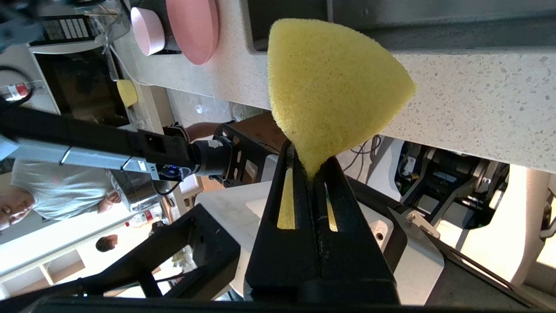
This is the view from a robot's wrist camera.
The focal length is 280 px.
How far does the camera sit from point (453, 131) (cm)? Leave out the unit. 28.8
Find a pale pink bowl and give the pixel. (147, 31)
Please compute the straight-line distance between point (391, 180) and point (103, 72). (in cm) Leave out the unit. 133.3
